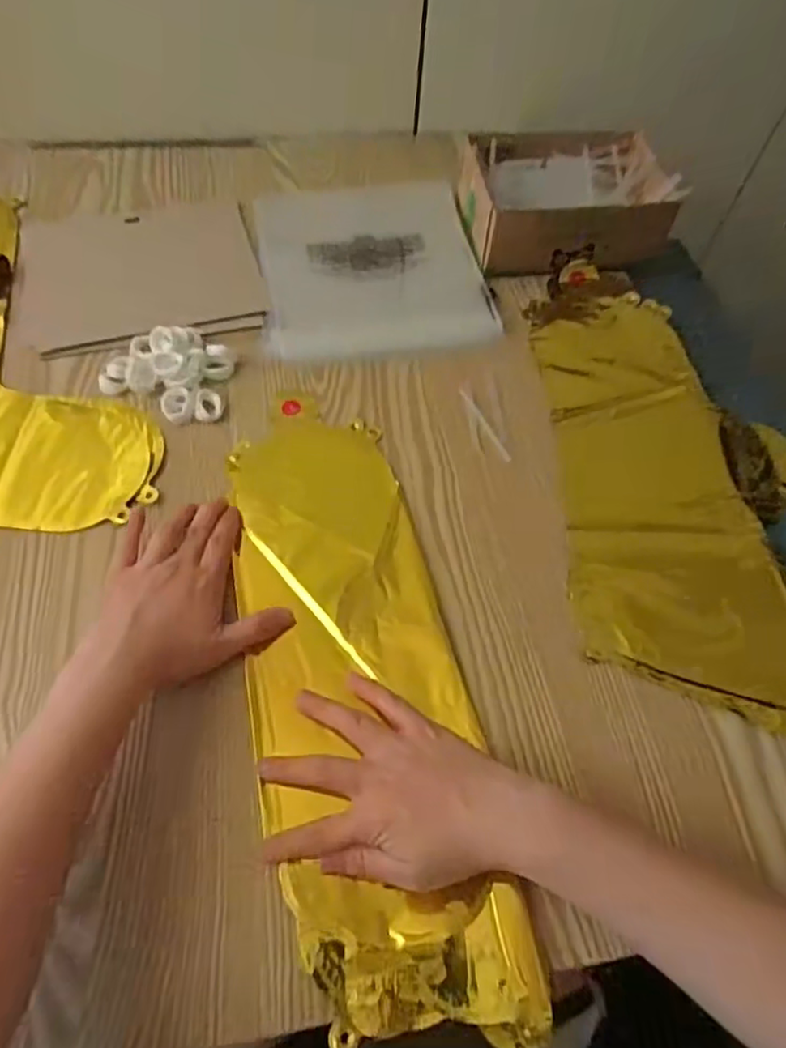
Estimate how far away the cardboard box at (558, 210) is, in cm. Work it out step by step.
Opposite edges: (456, 200), (687, 194)
Actual span ~ 22.8 cm
Span in the image = sqrt((687 - 456)**2 + (200 - 194)**2) = 231 px
Focal length ~ 630 px
Distance from the camera = focal length * actual span / span in the image = 630 * 22.8 / 231 = 62.2 cm
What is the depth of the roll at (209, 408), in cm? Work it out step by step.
Opposite edges: (209, 388), (209, 423)
Actual span ~ 2.9 cm
Span in the image = 423 - 388 = 35 px
Distance from the camera = focal length * actual span / span in the image = 630 * 2.9 / 35 = 52.2 cm
